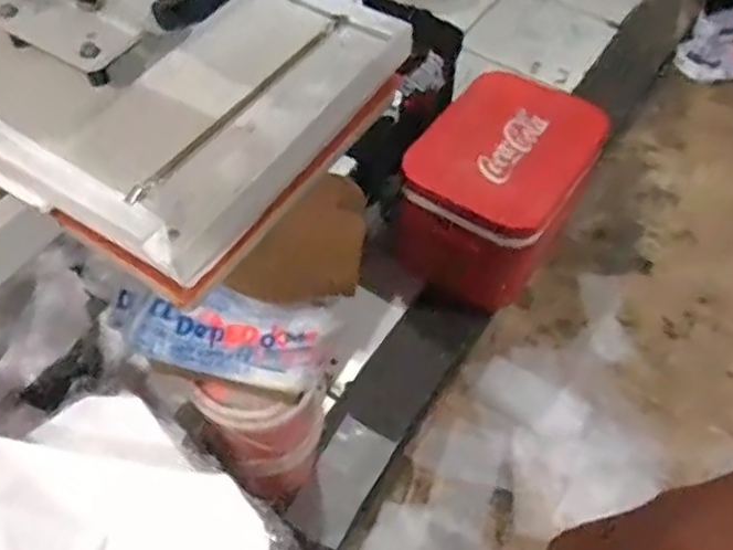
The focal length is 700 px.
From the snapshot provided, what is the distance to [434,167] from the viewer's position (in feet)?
5.149

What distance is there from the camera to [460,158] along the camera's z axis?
5.118 feet

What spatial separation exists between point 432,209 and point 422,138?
17.0cm

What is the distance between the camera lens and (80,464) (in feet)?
2.608

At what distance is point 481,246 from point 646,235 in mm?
606

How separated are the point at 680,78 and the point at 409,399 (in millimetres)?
1666

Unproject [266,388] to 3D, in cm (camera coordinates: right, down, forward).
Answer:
(-15.0, 17.0, 104.6)

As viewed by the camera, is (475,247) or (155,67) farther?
(475,247)

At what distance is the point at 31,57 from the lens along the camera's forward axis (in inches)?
30.55

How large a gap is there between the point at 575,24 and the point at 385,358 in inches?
62.32

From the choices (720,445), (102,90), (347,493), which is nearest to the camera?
(102,90)

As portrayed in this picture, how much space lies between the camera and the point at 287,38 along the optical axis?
2.702 ft

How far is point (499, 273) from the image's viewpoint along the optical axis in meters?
1.747

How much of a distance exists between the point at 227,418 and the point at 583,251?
1.174 metres

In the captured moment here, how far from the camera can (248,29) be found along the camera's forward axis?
0.795m

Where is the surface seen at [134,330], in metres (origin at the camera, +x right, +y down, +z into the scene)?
(-0.356, 0.086, 1.059)

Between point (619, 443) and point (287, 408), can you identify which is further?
point (619, 443)

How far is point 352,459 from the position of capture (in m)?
1.482

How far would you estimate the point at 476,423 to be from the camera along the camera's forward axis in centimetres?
161.6

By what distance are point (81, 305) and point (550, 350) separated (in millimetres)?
1088

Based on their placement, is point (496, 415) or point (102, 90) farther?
point (496, 415)

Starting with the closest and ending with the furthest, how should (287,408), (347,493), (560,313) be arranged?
(287,408) < (347,493) < (560,313)

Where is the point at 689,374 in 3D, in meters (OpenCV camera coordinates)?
(0.776, 0.241, 1.734)
